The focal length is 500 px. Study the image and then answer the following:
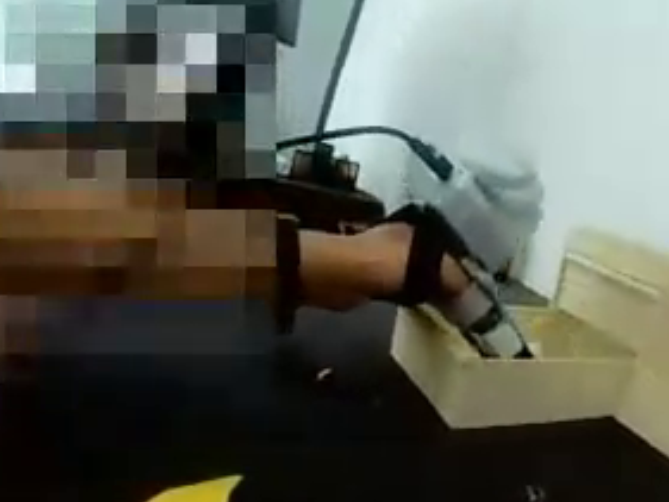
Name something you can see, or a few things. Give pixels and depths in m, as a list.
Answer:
- drawer (524,377): 0.332 m

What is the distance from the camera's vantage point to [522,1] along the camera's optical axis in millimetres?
993

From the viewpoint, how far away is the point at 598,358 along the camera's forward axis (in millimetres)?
404

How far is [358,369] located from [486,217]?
0.545 feet

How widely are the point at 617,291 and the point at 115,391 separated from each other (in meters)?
0.406

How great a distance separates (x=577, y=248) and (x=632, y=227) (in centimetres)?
24.7

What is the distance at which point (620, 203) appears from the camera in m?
0.650

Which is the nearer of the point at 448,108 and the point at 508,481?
the point at 508,481

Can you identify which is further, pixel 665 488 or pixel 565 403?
pixel 565 403

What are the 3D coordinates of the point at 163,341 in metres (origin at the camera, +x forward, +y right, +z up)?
(0.372, -0.136, -0.067)

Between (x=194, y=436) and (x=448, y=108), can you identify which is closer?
(x=194, y=436)

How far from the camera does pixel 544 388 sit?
34.0cm

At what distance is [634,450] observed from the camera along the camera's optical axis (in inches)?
12.45

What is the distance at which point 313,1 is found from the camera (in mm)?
2548

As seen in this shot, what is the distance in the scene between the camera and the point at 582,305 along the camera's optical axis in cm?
43.7

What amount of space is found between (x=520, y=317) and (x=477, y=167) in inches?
8.37

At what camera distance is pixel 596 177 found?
27.77 inches

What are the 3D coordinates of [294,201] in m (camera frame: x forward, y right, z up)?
(1.522, -0.125, 0.148)
